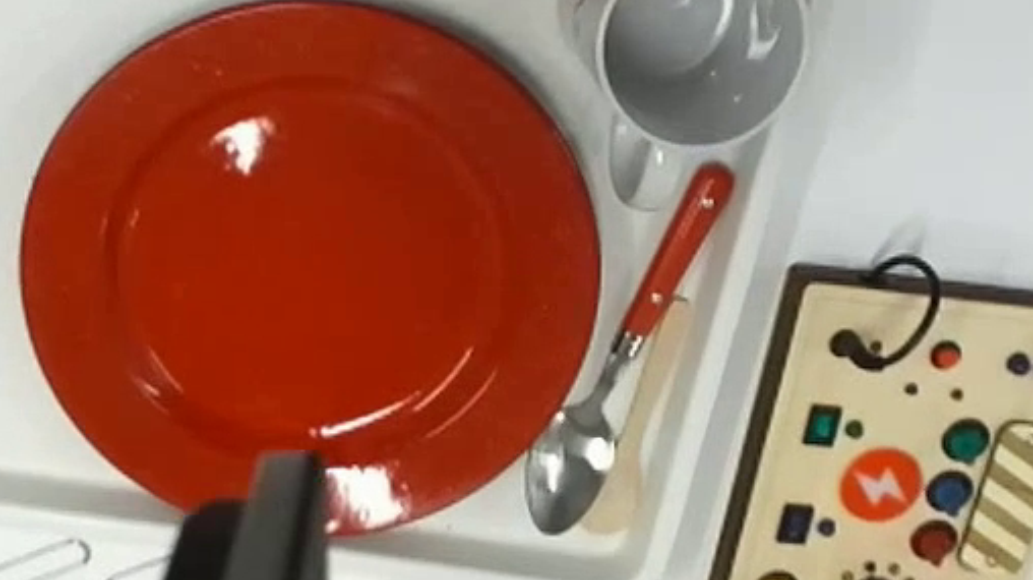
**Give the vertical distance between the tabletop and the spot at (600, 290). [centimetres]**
Relative to the tabletop, the height of the spot at (600, 290) is 0.0 cm.

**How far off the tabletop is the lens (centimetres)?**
The camera is 63.6 cm above the tabletop.

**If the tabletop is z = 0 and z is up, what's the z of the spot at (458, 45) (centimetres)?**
Relative to the tabletop, the height of the spot at (458, 45) is 1.9 cm.

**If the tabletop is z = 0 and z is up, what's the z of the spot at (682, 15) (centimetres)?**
The spot at (682, 15) is 1.6 cm above the tabletop.

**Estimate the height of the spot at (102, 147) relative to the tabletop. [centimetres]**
The spot at (102, 147) is 1.9 cm above the tabletop.

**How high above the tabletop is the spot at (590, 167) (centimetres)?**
Relative to the tabletop, the height of the spot at (590, 167) is 0.0 cm.

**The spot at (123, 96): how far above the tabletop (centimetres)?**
The spot at (123, 96) is 2.0 cm above the tabletop.

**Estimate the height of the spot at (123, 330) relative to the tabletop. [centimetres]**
Measured up from the tabletop, the spot at (123, 330) is at 1.5 cm.

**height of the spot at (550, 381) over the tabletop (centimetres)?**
The spot at (550, 381) is 1.7 cm above the tabletop.

